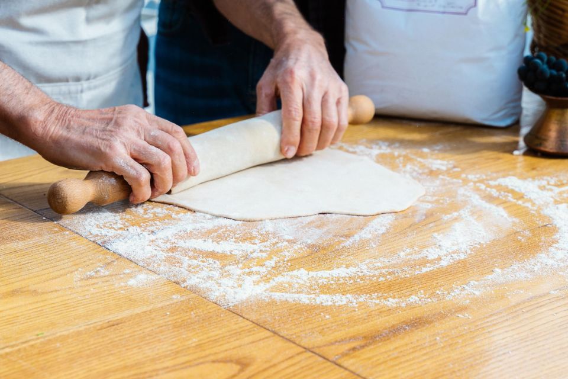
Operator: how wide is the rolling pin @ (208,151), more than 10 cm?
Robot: no
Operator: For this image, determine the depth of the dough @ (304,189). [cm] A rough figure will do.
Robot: approx. 109 cm
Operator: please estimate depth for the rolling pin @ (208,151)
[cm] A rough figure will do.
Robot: approx. 108 cm
